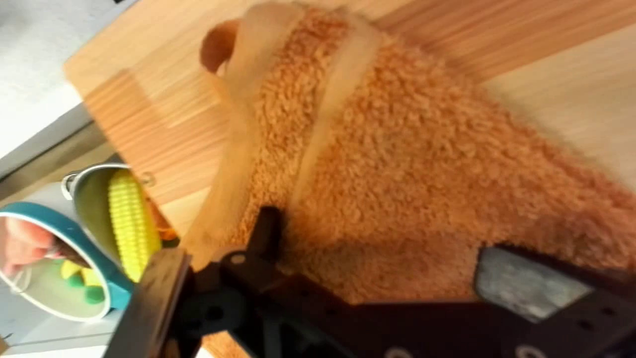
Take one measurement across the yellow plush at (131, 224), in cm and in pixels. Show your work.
True span ≈ 3.2 cm
Edges: (113, 230), (154, 219)
Span in pixels = √((154 - 113)² + (230 - 219)²) = 42 px
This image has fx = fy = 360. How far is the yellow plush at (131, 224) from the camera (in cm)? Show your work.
Distance from the camera = focal length · true span / span in pixels = 360 · 3.2 / 42 = 27.4 cm
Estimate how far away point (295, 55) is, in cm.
11.8
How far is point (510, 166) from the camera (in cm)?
10.8
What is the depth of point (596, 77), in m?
0.101
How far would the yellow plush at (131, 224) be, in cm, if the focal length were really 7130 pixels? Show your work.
Distance from the camera = focal length · true span / span in pixels = 7130 · 3.2 / 42 = 543.2 cm
